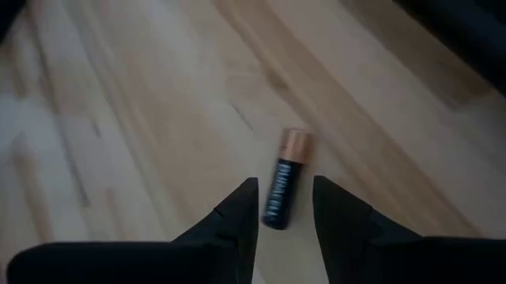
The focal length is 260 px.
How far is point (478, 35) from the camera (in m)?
0.096
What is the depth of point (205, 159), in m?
0.158
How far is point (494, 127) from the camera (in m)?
0.098
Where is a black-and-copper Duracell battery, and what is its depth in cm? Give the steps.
Pixel: (296, 141)
Edge pixels: (275, 228), (299, 129)
Span in pixels = sqrt((299 - 275)**2 + (228 - 129)**2) = 102 px
Physical span ~ 4.9 cm
Distance from the camera = focal length * physical span / span in pixels = 260 * 4.9 / 102 = 12.5 cm
